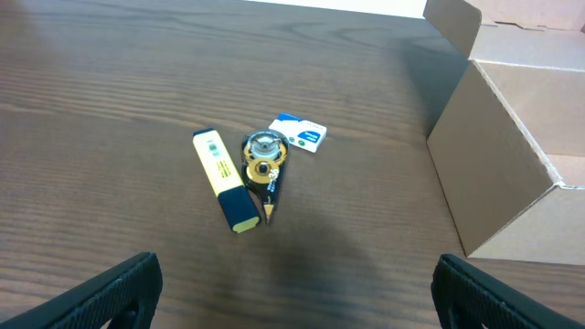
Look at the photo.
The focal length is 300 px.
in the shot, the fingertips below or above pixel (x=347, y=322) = above
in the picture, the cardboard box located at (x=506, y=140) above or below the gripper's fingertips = above
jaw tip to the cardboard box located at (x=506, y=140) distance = 7 in
